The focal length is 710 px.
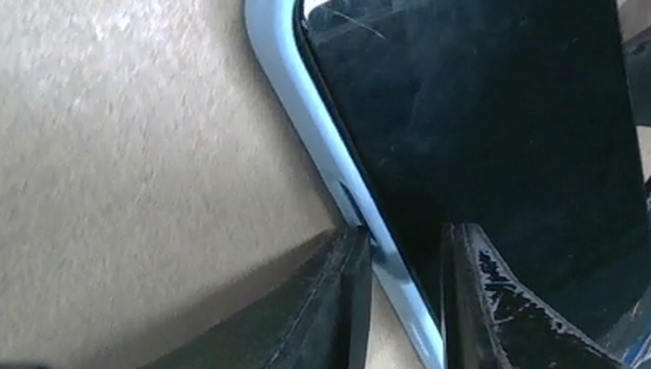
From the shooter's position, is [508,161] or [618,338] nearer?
[508,161]

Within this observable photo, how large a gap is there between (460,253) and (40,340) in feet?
0.216

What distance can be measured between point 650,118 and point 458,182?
3.13 inches

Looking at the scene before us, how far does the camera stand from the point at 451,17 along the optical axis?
128 millimetres

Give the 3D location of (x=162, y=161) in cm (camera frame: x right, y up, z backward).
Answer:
(-2.5, 0.4, -12.0)

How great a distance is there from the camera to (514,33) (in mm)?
138

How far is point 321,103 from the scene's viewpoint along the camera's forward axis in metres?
0.123

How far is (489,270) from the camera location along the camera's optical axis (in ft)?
0.365

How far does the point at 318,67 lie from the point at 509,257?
72 millimetres

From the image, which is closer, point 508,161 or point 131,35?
point 131,35

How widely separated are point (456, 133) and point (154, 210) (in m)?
0.058

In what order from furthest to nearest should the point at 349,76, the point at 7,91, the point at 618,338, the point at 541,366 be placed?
the point at 618,338, the point at 349,76, the point at 7,91, the point at 541,366

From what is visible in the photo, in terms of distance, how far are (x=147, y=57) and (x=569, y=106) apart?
9.2cm

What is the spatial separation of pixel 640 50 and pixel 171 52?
0.124 m

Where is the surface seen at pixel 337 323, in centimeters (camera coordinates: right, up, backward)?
(0.2, -2.1, -11.1)

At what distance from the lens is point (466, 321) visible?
0.094 metres

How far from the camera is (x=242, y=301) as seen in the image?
14.0cm

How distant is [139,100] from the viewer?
0.373 feet

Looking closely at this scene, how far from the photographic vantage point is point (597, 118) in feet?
0.531

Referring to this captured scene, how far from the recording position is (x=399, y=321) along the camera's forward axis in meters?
0.175

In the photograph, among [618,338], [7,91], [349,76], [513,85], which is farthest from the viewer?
[618,338]

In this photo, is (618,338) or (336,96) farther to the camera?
(618,338)

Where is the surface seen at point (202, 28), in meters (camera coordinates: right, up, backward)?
(-0.019, 0.025, -0.117)
